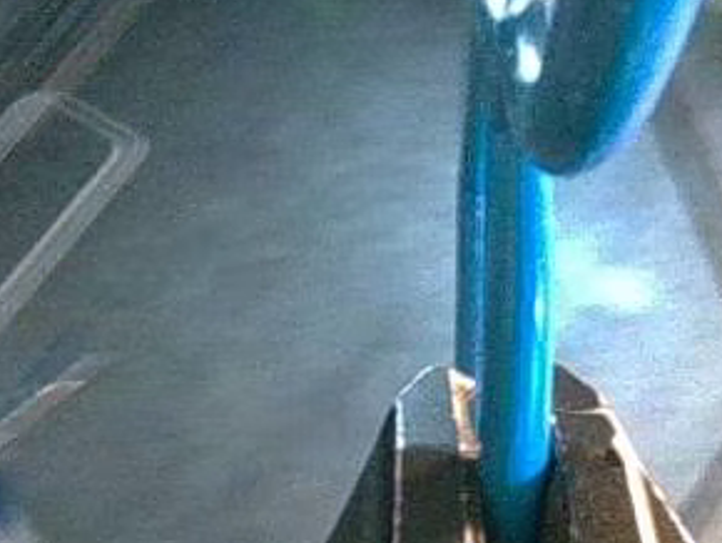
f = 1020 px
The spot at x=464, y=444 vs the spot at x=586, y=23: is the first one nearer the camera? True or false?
false

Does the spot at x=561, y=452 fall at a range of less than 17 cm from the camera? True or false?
true

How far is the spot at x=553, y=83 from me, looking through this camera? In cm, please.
6.1 cm

